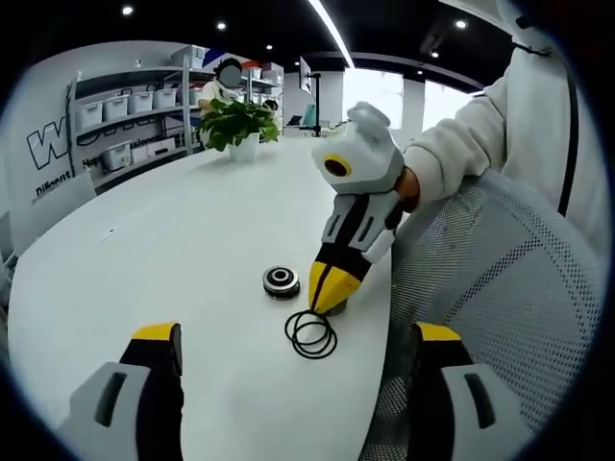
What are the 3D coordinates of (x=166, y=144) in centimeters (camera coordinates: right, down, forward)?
(-164.9, -108.6, 185.4)

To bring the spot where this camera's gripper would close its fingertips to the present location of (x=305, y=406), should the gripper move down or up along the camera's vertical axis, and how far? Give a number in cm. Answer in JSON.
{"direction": "down", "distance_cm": 8.5}

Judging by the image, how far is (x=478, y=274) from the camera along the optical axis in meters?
0.15

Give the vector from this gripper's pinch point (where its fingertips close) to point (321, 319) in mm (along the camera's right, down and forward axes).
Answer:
(14, 32, 91)

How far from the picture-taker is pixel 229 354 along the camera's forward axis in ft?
0.54

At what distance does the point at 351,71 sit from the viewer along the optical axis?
3980 millimetres

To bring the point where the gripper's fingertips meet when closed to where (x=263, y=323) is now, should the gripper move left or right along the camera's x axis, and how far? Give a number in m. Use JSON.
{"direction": "left", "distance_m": 0.047}

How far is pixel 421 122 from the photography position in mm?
3971

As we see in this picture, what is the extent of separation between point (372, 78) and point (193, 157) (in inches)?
203.35

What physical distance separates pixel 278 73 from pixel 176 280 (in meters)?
4.45

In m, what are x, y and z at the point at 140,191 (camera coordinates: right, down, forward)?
(-0.640, -0.171, 0.595)

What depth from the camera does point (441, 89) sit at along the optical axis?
3.27m

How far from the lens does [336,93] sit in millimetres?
4457

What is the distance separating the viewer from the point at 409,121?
409.0cm

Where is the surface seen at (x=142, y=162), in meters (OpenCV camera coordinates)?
(-1.743, -0.780, 1.579)

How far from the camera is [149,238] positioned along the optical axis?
0.33 meters

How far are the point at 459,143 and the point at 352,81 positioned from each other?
5.63 m

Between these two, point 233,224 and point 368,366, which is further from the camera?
point 233,224

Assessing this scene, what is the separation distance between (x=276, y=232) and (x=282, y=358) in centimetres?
22.2

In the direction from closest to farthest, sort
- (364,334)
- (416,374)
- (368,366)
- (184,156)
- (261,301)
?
(416,374), (368,366), (364,334), (261,301), (184,156)

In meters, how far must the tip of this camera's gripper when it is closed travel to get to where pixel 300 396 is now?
0.08

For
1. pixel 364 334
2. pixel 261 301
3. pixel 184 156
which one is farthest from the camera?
pixel 184 156

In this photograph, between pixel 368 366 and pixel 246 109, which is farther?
pixel 246 109

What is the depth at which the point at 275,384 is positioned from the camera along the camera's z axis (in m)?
0.14

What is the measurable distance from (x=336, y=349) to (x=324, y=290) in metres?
0.06

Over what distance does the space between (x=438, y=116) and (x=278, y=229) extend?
560.8 cm
